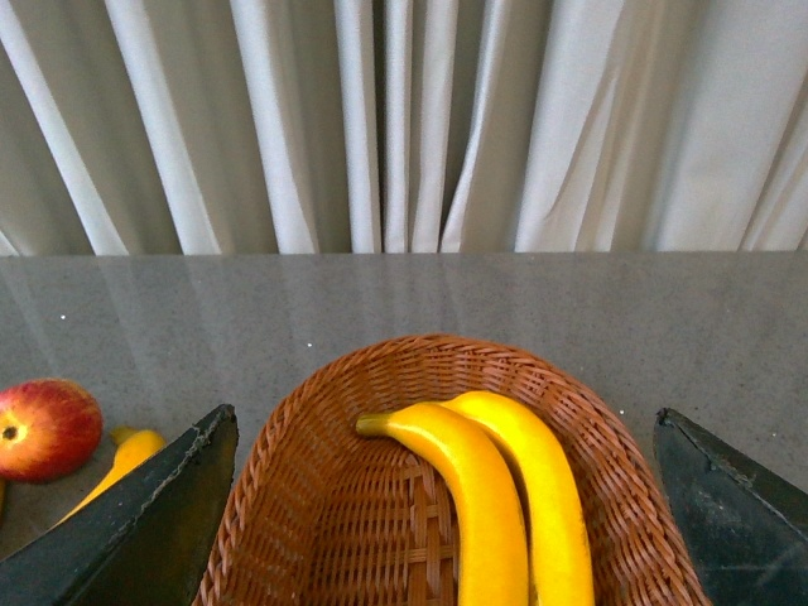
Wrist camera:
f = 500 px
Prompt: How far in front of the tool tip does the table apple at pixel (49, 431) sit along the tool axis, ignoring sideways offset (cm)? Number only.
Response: 18.5

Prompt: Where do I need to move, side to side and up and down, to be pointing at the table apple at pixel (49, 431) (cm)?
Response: left by 25.9; down by 18.2

